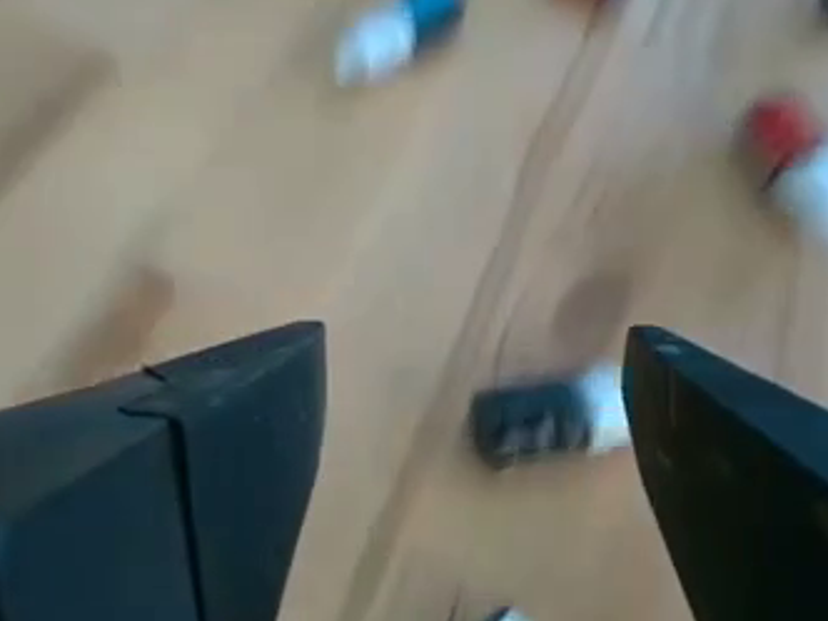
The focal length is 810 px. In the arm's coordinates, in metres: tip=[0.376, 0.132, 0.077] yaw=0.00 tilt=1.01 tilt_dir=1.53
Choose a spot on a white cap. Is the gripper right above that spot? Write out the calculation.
White cap: at (819, 193)
Where the gripper would land: (431, 537)
Gap right in the image ≈ 0.107 m
Gap up in the image ≈ 0.090 m
Image right, in the arm's axes = (cos(yaw), sin(yaw)) = (cos(0.00), sin(0.00)) = (1.000, 0.000)
Image up, in the arm's axes = (-sin(yaw), cos(yaw)) = (0.000, 1.000)
Move = gap right × image right + gap up × image up = 0.107 × (1.000, 0.000) + 0.090 × (0.000, 1.000) = (0.107, 0.090) m
Goal = tip + move = (0.376, 0.132) + (0.107, 0.090) = (0.483, 0.222) m
Length of the move = √(0.107² + 0.090²) = 0.140 m
Lined up (within 0.02 m)? 0.140 ≥ 0.02, so no
